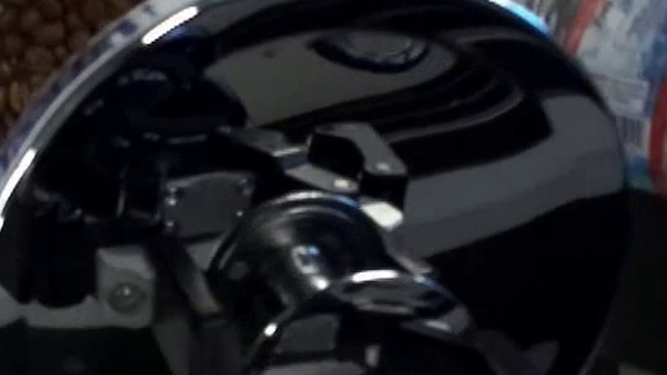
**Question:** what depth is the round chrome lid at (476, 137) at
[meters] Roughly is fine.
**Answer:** Close to 0.18 meters.

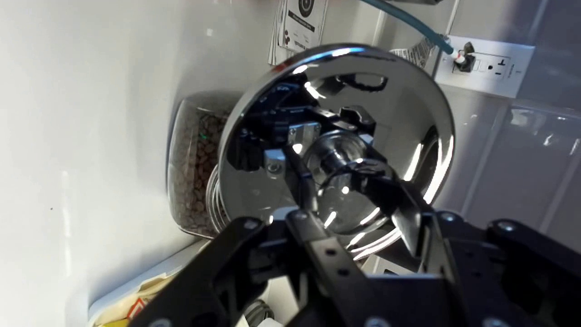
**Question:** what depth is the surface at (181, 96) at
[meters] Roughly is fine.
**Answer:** Close to 0.37 meters.

